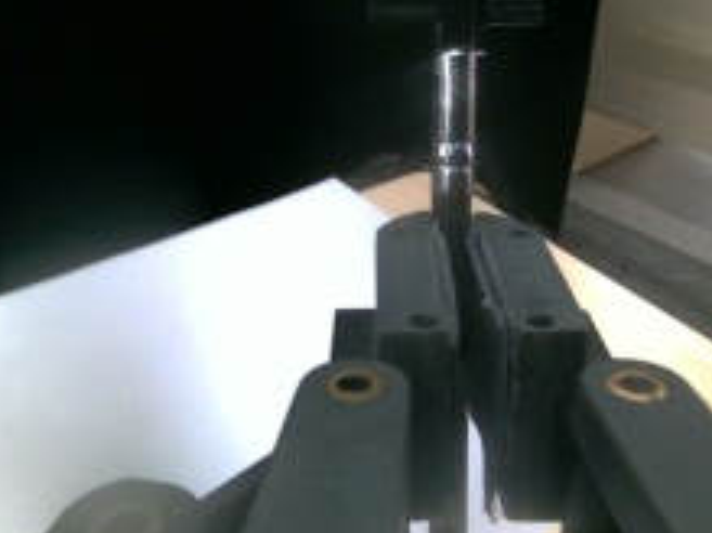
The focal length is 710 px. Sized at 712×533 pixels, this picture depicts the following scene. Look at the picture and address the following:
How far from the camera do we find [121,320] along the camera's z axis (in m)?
0.50

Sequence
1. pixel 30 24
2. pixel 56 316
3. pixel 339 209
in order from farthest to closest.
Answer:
pixel 30 24, pixel 339 209, pixel 56 316

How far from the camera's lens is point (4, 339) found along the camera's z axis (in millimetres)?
492

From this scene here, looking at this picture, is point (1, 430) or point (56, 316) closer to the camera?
point (1, 430)

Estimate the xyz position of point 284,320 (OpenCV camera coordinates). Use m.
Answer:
(-0.047, 0.035, 0.479)

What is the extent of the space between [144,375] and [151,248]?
0.15 meters

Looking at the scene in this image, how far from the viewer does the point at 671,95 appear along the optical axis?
4.818 feet

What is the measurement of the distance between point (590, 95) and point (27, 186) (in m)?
1.32

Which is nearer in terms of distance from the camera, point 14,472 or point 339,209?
point 14,472

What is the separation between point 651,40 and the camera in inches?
57.19

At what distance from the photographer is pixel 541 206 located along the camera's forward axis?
4.667 feet

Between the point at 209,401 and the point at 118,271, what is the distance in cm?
17.3

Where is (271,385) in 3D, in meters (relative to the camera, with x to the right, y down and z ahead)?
(-0.050, 0.071, 0.431)

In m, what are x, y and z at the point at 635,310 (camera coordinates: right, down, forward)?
(0.193, 0.030, 0.480)

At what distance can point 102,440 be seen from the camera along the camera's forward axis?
408 mm

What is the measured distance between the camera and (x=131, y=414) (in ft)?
1.39

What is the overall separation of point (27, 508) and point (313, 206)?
0.31 m

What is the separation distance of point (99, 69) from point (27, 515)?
0.51 metres

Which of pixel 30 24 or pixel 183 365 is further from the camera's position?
pixel 30 24

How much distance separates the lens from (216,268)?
0.54 m

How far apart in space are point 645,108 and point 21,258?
4.296ft

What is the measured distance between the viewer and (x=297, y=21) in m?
0.84

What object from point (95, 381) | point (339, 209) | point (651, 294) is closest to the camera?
point (95, 381)
